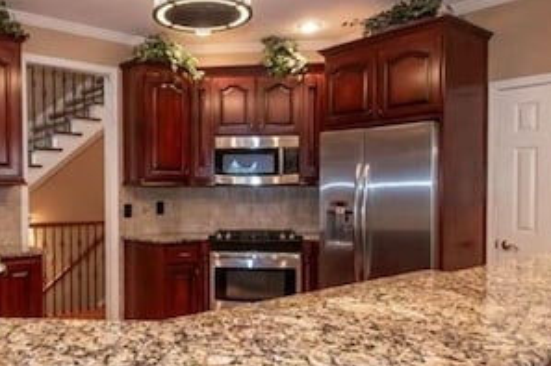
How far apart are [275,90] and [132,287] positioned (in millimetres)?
2061

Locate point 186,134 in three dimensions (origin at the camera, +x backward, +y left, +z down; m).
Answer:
(-4.39, 0.79, -0.41)

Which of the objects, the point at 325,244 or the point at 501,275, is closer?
the point at 501,275

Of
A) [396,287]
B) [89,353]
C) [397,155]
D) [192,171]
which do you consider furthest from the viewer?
[192,171]

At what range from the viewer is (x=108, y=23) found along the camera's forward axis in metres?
3.98

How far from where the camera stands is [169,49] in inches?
164

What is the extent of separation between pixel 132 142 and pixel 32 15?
1.23 metres

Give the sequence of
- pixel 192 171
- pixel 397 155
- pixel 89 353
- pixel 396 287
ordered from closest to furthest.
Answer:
pixel 89 353 < pixel 396 287 < pixel 397 155 < pixel 192 171

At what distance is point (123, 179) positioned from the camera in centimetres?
420

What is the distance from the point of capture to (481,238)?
3.87 metres

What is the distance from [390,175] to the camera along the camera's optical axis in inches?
143

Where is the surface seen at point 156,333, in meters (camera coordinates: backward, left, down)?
(-0.72, 0.17, 0.22)

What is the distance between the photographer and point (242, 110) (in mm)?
4491

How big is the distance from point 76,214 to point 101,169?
72 centimetres

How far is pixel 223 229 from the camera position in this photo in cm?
478

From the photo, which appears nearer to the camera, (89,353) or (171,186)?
(89,353)

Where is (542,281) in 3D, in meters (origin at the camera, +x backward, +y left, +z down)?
(-1.22, -0.56, 0.21)

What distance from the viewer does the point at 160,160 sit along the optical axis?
13.9 ft

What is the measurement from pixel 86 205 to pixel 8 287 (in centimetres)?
430

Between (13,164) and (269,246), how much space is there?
82.2 inches

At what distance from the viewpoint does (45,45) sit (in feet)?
12.4

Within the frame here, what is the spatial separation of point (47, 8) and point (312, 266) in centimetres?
287

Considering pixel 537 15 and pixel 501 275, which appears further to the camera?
pixel 537 15
